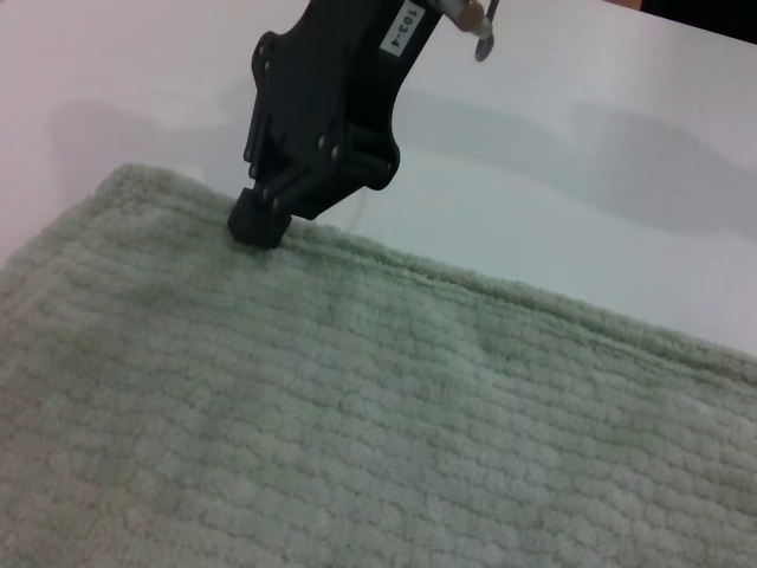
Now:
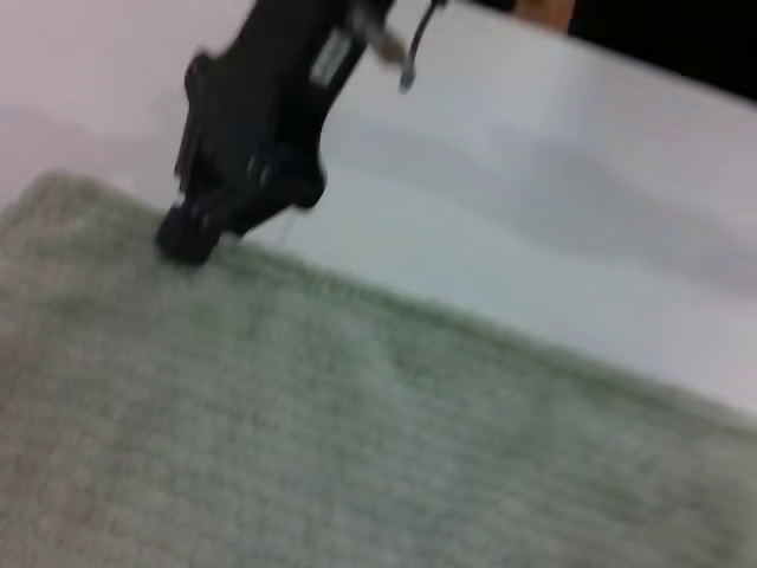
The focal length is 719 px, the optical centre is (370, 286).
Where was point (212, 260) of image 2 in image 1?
[286, 246]
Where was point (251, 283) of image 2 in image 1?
[329, 269]
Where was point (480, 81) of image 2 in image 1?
[554, 58]
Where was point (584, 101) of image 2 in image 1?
[666, 74]
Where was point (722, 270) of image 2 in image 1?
out of view
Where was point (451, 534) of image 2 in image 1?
[556, 528]
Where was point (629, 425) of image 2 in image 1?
[744, 411]
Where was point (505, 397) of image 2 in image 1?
[605, 382]
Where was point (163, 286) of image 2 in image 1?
[241, 275]
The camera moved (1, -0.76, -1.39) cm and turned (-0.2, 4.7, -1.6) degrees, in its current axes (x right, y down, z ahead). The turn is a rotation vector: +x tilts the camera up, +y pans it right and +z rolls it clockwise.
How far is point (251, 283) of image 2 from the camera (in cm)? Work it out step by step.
Same point in image 1: (329, 269)
Lens distortion: small
With the camera's turn undone = (329, 269) rotated by (0.2, -4.7, 1.6) degrees = (270, 264)
Parallax in x = 270 - 251 = 19 px
Pixels from centre = 270 - 370 = -100 px
Depth = (focal length * move right - pixels from centre * move ahead) / parallax = (719 * 1 - (-100) * (-1.39)) / 19 = (719 - 139) / 19 = 580 / 19 = 30.5 cm
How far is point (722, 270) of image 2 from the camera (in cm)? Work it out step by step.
Same point in image 1: out of view, so can't triangulate
Depth by eye ≈ 42.0 cm
